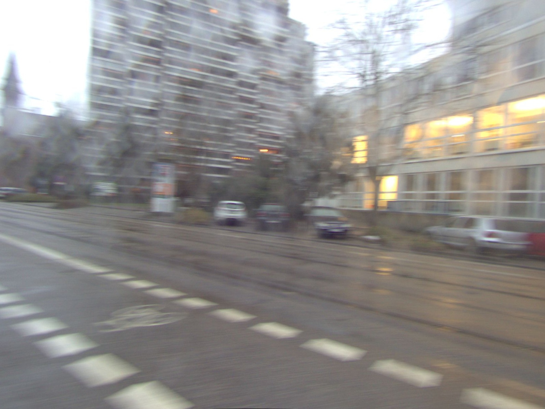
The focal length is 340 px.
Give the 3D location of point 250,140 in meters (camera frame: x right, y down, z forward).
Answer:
(-4.52, -12.11, 66.19)

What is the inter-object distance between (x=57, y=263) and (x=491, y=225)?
528 inches

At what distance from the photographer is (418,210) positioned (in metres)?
25.3

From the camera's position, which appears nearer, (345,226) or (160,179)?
(345,226)

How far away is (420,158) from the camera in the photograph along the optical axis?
2529 centimetres

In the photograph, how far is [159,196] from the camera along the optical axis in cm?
2494

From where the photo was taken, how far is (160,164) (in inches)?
857

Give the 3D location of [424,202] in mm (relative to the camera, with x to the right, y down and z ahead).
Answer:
(10070, -126, 22982)

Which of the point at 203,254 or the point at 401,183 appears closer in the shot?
the point at 203,254

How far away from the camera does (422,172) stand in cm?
2527

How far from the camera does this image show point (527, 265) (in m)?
10.2

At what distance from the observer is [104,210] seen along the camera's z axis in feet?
83.8

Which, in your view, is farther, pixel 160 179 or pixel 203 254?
pixel 160 179

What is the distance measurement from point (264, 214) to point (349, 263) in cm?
991

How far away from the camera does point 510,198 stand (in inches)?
792

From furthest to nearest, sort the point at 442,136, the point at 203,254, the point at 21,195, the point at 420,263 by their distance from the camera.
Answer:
the point at 21,195 > the point at 442,136 > the point at 420,263 > the point at 203,254

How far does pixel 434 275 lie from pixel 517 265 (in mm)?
4494

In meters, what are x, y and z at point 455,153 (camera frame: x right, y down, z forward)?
(12.11, -3.22, 23.04)

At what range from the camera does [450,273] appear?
772 centimetres

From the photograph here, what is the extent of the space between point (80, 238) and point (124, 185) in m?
44.6

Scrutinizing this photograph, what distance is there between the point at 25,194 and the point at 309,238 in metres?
40.9

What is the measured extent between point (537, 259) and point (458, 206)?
12.1 meters

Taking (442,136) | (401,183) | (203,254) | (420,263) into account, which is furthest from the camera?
(401,183)
